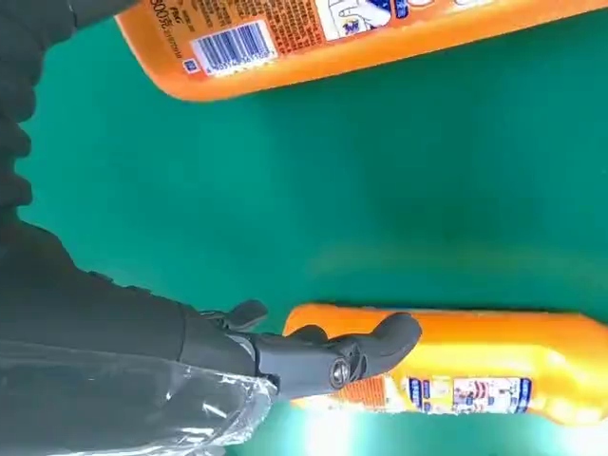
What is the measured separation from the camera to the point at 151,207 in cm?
32.4

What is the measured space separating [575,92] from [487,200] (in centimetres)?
7.7

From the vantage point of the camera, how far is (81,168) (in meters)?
0.314

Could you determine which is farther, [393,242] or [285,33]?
[393,242]

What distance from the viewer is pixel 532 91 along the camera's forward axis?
21.0cm

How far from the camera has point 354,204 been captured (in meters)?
0.282

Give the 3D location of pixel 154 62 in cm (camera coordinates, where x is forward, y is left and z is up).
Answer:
(17.8, 6.5, 7.2)

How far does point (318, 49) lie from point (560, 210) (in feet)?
0.611

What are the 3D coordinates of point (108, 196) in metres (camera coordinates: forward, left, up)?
(0.326, 0.154, 0.025)

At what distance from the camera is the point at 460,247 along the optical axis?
0.286 m

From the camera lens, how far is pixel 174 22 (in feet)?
0.540

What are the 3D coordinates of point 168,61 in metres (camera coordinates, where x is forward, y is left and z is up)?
(0.177, 0.058, 0.071)

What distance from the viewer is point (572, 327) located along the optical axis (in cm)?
27.8

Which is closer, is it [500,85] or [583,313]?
[500,85]

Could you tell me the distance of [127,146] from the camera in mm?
291

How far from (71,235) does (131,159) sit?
0.409ft

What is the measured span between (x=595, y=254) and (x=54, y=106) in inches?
14.87

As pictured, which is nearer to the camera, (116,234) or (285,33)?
(285,33)

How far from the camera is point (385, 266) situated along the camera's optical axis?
31.3cm

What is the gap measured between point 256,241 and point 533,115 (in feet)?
0.679

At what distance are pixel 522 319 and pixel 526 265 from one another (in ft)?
0.129
